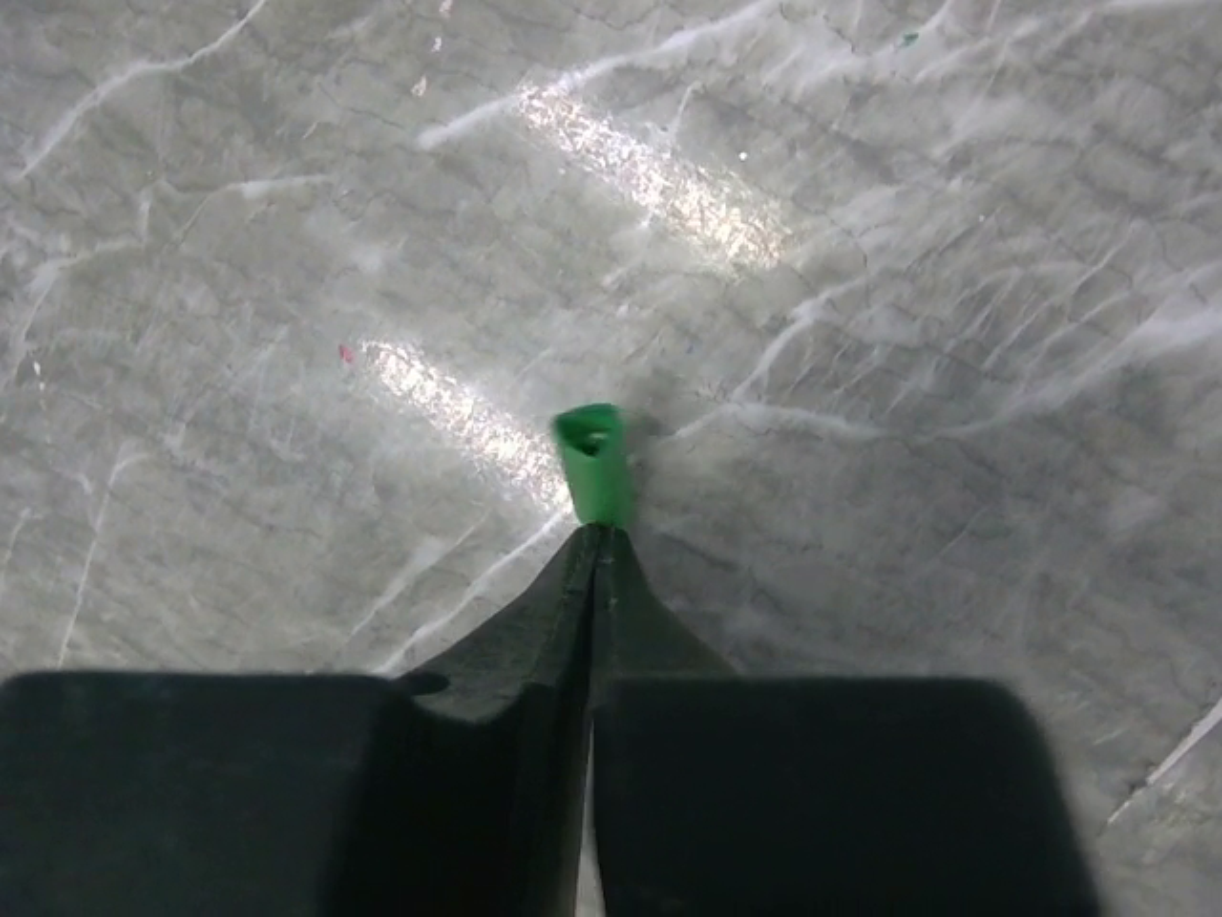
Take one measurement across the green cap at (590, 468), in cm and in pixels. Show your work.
Real span ≈ 1.3 cm
Opposite edges: (564, 472), (629, 464)
Span in the image = √((629 - 564)² + (472 - 464)²) = 65 px
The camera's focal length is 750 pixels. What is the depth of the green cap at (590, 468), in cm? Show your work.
Distance from the camera = focal length · real span / span in the image = 750 · 1.3 / 65 = 15.0 cm
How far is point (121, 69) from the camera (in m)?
0.165
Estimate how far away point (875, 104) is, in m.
0.136
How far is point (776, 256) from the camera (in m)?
0.144
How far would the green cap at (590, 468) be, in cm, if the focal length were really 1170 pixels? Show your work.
Distance from the camera = focal length · real span / span in the image = 1170 · 1.3 / 65 = 23.4 cm
